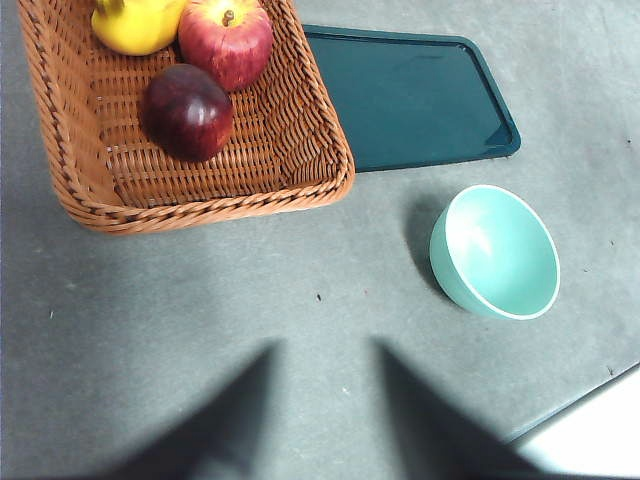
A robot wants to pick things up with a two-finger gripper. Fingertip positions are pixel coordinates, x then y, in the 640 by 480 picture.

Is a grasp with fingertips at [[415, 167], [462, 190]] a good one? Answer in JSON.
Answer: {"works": false, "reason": "finger_hits_object"}

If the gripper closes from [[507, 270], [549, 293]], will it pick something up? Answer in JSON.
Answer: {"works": true}

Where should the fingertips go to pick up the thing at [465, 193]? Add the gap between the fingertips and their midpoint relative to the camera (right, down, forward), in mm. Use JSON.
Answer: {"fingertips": [[472, 180], [478, 230]], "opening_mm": 54, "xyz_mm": [140, -34, 432]}

